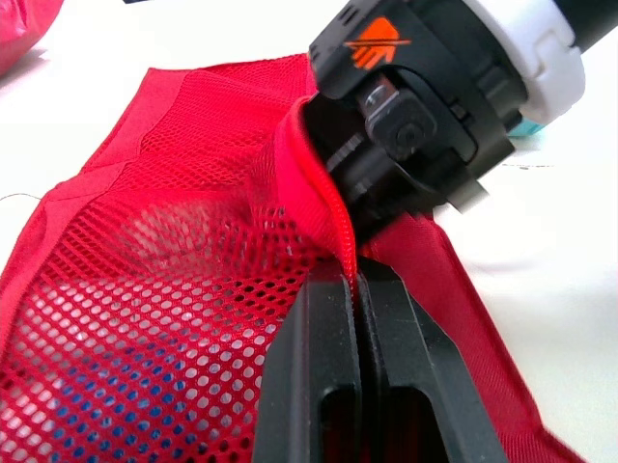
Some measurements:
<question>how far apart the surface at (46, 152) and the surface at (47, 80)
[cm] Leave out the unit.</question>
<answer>16.0</answer>
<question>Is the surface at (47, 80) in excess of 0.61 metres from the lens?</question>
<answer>nope</answer>
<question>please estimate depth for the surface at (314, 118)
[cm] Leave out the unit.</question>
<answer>10.4</answer>
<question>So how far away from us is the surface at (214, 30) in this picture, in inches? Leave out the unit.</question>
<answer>16.2</answer>
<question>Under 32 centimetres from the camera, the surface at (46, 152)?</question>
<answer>yep</answer>
